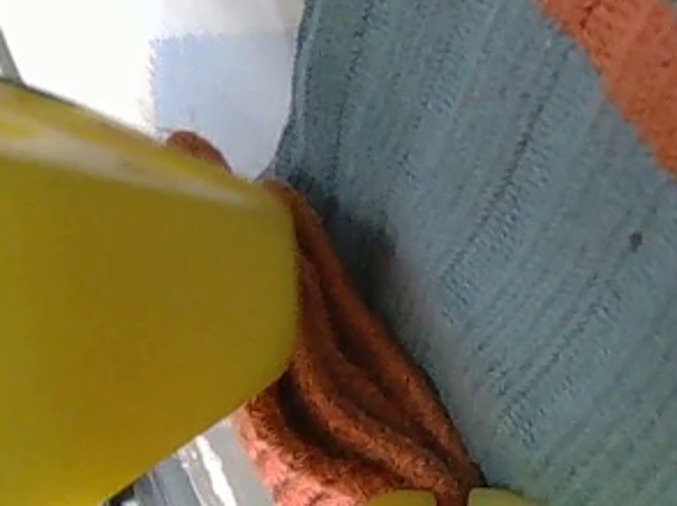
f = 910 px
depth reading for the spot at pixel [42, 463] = 6.9 cm
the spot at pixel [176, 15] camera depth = 19.3 cm
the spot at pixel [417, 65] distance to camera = 8.9 cm
